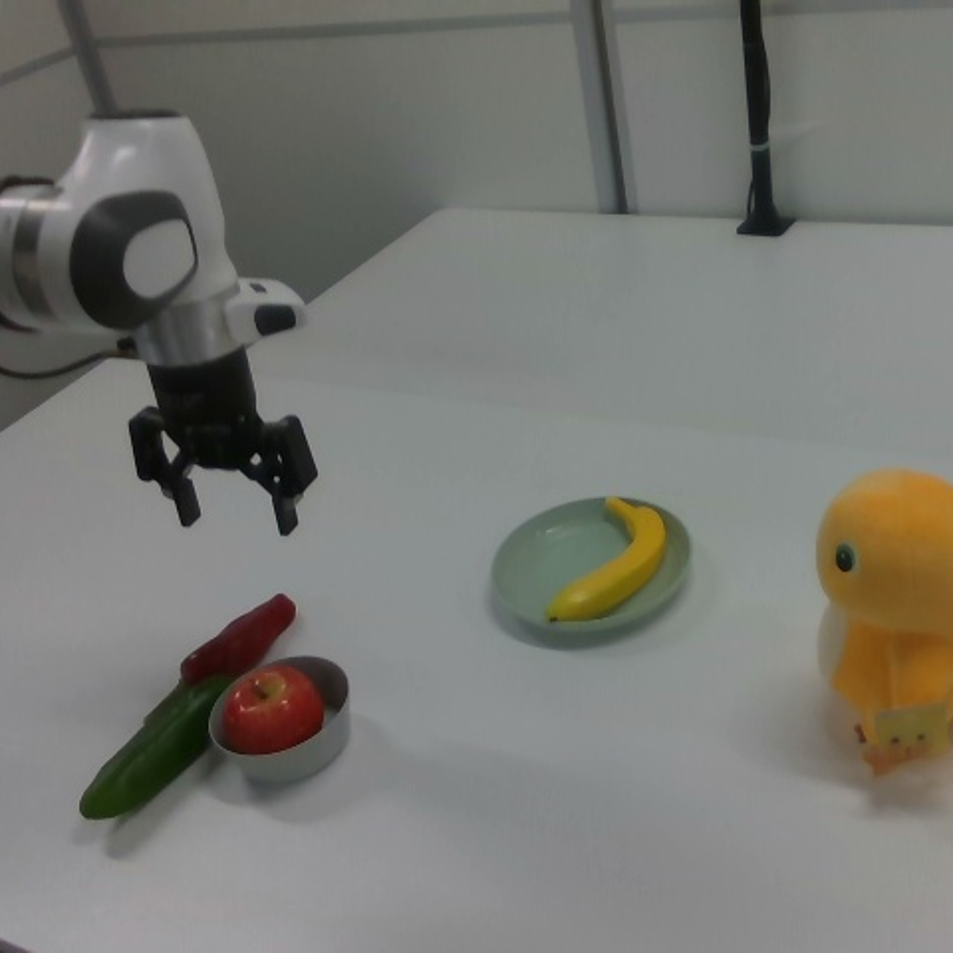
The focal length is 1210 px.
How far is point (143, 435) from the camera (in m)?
0.99
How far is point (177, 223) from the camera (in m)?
0.83
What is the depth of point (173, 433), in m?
0.98
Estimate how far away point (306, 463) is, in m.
0.99
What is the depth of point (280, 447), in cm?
96.3
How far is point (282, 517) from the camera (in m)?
1.00
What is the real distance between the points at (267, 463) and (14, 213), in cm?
27.9
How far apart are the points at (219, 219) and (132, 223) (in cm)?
10.8
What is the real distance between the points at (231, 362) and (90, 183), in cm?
18.0
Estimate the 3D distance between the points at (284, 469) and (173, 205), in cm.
23.2
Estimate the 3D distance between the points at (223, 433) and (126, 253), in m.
0.21
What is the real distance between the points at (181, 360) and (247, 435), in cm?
8.7
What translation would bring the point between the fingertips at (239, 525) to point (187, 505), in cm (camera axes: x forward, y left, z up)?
-0.1, 4.4, 1.7
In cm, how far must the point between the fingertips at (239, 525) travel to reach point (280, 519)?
5.3
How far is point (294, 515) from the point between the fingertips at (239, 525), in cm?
5.6
